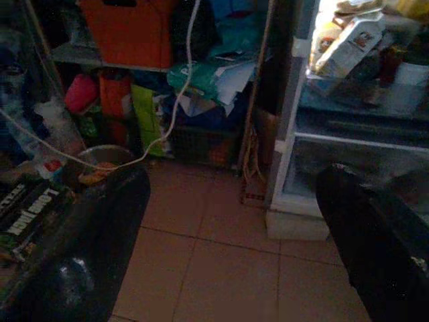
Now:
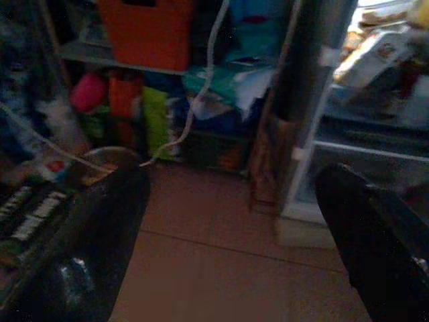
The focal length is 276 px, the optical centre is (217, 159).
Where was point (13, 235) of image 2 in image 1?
[8, 230]
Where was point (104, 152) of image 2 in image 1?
[98, 151]
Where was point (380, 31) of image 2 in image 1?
[356, 20]
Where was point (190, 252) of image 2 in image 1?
[181, 246]
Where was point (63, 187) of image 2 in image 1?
[57, 184]
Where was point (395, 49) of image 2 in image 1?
[372, 38]
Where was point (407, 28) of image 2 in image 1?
[383, 15]
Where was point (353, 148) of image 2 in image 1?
[334, 139]
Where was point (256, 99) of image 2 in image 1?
[237, 93]
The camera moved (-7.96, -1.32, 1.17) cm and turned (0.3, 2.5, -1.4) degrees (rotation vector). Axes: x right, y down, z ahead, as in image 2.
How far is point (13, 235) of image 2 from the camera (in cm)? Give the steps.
In image 1: (8, 230)
Lens distortion: small
With the camera's turn undone = (8, 230) rotated by (-0.3, -2.5, 1.4) degrees = (-14, 229)
Disparity in x = -14 - 13 = -27 px
Pixels from centre = -14 - 217 = -231 px
Depth = (focal length × move right - pixels from centre × move ahead) / disparity = (276 × (-7.96) - (-231) × 1.17) / (-27) = (-2196.96 - (-270.27)) / (-27) = -1926.69 / (-27) = 71.4 cm
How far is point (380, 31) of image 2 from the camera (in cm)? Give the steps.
In image 1: (356, 20)
Lens distortion: small
With the camera's turn undone = (356, 20) rotated by (-0.3, -2.5, 1.4) degrees = (344, 28)
Disparity in x = 344 - 380 = -36 px
Pixels from centre = 344 - 217 = 127 px
Depth = (focal length × move right - pixels from centre × move ahead) / disparity = (276 × (-7.96) - 127 × 1.17) / (-36) = (-2196.96 - 148.59) / (-36) = -2345.55 / (-36) = 65.2 cm
